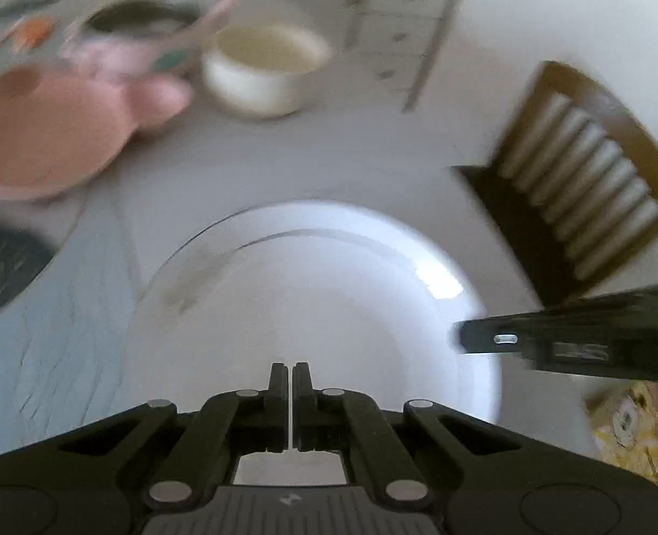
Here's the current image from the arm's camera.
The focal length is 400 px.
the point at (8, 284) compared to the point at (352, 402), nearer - The point at (352, 402)
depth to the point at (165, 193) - 29 cm
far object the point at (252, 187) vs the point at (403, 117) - The point at (403, 117)
